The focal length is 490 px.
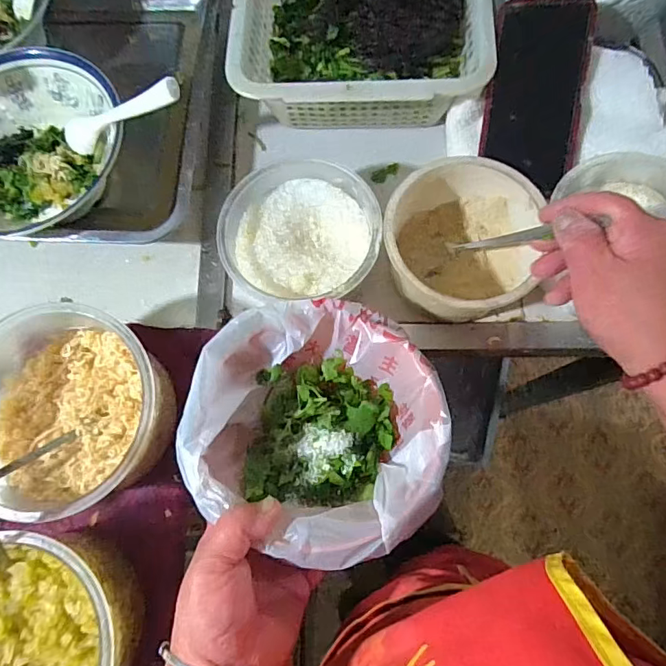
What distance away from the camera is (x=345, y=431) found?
37.3 cm

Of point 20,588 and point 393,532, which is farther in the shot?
point 20,588

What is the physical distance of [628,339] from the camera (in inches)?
11.69

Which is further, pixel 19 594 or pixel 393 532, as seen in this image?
pixel 19 594

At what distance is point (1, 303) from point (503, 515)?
118.4 centimetres

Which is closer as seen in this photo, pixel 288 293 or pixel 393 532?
pixel 393 532

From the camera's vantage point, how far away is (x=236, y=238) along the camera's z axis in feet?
1.434

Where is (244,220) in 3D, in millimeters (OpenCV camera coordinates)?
(-79, -101, 439)

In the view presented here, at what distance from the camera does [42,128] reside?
0.481 meters

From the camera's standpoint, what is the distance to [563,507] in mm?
1244

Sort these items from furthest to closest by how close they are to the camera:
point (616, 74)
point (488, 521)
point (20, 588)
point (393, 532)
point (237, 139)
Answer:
point (488, 521)
point (237, 139)
point (616, 74)
point (20, 588)
point (393, 532)

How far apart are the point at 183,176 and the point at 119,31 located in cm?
23.8

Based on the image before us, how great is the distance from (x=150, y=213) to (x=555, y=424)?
1153 millimetres

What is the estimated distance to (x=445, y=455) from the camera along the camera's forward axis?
0.333 metres

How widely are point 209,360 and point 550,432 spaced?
45.59 inches

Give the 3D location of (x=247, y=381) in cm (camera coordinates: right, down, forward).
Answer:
(-7.0, 3.9, 39.9)

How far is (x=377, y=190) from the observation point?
50.5cm

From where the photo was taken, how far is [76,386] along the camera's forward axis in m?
0.420

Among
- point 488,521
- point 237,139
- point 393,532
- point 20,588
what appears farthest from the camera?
point 488,521

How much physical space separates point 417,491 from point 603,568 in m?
1.165

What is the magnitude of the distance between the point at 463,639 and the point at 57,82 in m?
0.577

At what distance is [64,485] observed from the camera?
38.6 centimetres

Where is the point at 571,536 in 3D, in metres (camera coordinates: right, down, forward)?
(0.599, 0.511, 1.227)
